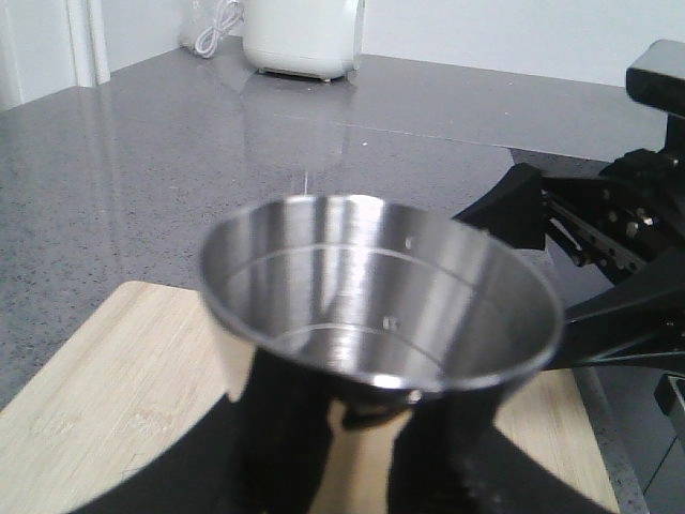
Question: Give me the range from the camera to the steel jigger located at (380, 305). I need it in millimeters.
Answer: By my estimate, the steel jigger located at (380, 305) is 99mm from the camera.

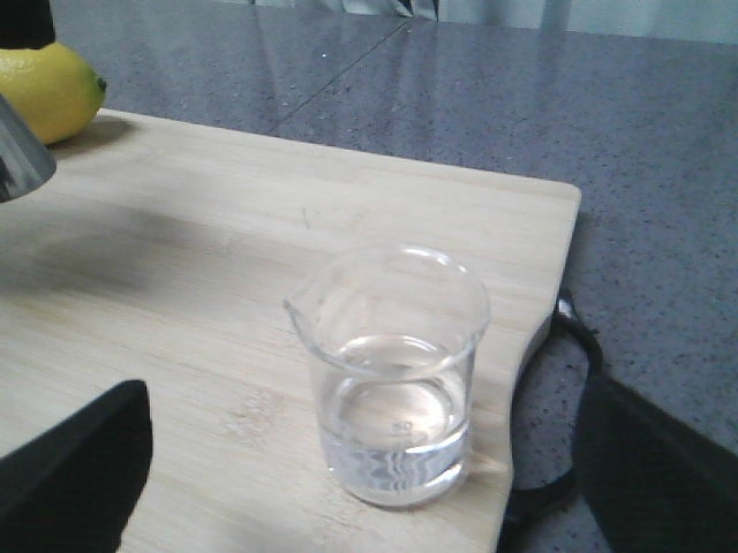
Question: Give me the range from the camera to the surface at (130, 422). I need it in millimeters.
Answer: By my estimate, the surface at (130, 422) is 104mm from the camera.

